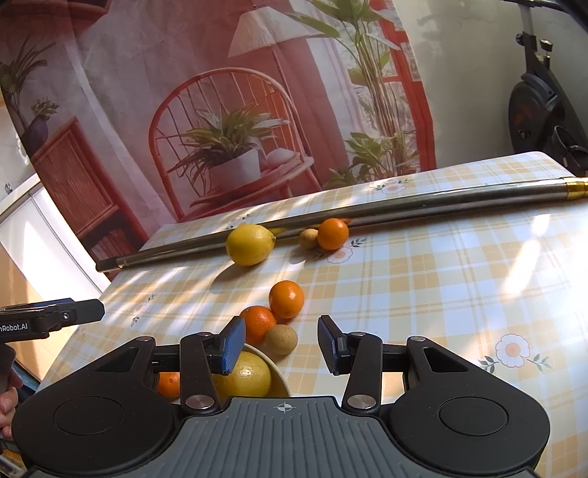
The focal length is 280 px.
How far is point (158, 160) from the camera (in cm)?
62.9
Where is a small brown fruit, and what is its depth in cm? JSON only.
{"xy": [281, 339], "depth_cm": 22.1}
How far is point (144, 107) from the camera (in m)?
0.546
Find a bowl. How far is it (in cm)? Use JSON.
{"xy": [276, 371], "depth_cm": 18.8}
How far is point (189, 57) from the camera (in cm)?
51.5
